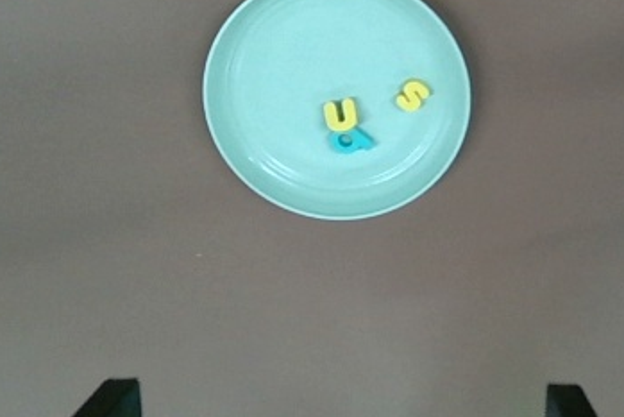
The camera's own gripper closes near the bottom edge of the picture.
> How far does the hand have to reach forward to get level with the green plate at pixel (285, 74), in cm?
37
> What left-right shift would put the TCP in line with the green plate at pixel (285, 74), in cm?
left 7
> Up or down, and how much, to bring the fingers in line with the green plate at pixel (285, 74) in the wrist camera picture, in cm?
up 7
